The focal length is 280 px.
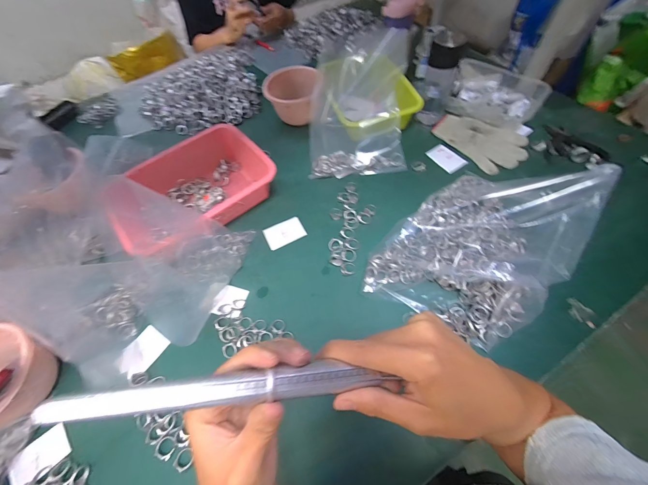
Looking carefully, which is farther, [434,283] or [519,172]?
[519,172]

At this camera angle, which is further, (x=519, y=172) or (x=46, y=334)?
(x=519, y=172)

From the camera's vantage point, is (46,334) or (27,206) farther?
(27,206)

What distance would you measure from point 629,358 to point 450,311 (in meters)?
1.28

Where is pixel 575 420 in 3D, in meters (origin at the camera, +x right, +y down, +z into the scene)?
(0.240, 0.170, 0.265)

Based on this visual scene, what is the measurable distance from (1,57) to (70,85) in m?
0.31

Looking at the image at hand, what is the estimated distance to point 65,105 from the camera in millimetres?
791

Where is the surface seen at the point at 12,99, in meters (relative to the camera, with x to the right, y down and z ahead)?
(-0.754, -0.346, 0.673)

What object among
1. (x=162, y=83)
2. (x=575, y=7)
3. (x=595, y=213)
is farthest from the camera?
(x=162, y=83)

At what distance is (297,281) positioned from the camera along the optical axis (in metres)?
0.51

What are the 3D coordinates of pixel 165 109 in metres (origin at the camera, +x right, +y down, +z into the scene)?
(-0.444, -0.373, 0.779)

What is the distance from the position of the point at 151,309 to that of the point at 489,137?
783 millimetres

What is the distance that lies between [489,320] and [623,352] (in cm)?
121.5

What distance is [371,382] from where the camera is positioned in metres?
0.19

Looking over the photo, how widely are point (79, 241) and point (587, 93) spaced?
220.3 cm

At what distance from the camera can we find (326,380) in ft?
0.59

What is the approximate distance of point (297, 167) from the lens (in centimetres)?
64.1

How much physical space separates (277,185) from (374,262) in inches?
11.24

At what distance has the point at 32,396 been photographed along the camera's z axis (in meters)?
0.40

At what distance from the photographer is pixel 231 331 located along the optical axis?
1.517 feet

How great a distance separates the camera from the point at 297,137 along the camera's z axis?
2.359 feet

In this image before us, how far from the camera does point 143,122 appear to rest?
0.79m

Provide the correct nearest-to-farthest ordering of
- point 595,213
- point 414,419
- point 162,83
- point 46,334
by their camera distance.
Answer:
point 414,419 → point 595,213 → point 46,334 → point 162,83
